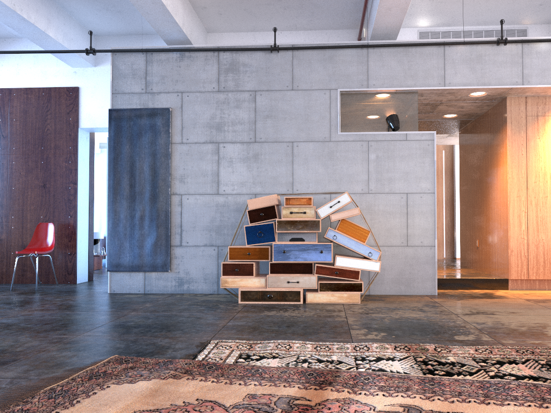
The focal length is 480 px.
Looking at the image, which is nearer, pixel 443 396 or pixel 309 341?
pixel 443 396

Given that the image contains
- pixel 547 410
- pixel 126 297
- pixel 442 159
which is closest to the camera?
pixel 547 410

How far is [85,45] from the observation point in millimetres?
7332

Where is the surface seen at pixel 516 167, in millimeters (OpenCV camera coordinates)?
(3088, -691, 6657)

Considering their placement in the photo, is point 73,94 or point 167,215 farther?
point 73,94

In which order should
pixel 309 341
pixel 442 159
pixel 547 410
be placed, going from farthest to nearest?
pixel 442 159 → pixel 309 341 → pixel 547 410

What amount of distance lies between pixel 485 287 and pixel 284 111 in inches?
147

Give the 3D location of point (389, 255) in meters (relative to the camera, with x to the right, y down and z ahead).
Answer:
(1.23, 0.50, 6.25)

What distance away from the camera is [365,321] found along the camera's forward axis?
4.41 metres

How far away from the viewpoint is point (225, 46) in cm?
645

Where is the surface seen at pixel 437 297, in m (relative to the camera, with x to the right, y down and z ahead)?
(1.77, 1.01, 5.97)

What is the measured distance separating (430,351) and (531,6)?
5682mm

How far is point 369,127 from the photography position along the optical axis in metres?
6.41

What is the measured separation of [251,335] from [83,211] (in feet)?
16.8

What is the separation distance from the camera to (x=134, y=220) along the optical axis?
6.42 meters

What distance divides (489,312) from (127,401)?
3847 millimetres

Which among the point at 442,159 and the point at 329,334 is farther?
the point at 442,159

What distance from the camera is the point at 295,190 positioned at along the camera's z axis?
250 inches

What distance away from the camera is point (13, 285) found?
24.2 ft

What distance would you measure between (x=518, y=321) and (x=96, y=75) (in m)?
6.97

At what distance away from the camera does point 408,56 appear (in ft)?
20.7

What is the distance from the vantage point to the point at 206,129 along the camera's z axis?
644cm

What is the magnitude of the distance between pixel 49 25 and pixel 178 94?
1932 mm
